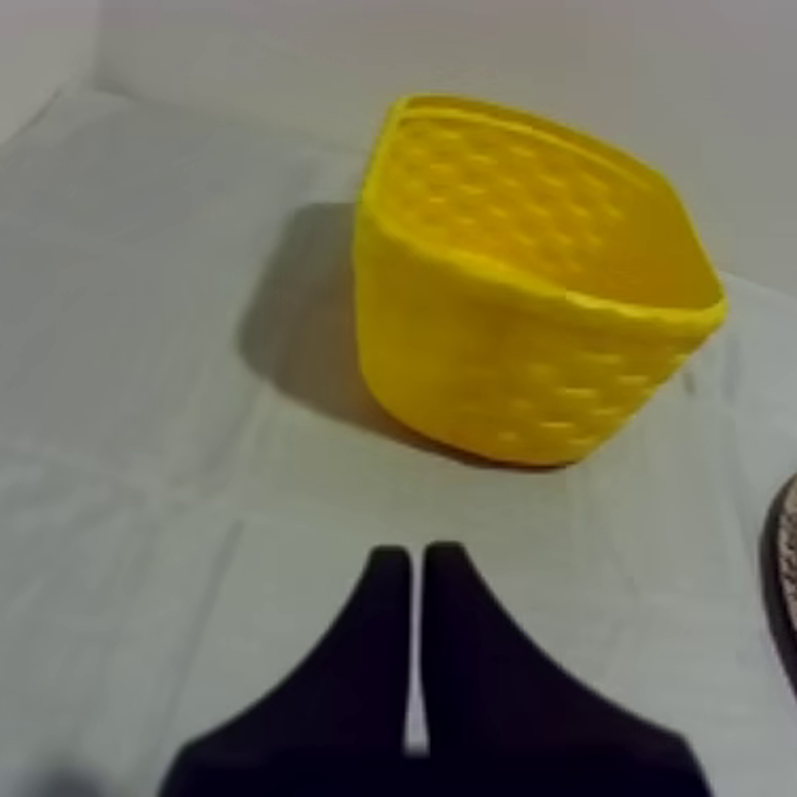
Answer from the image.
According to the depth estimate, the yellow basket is 34.6 cm from the camera.
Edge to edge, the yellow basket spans 16.8 cm.
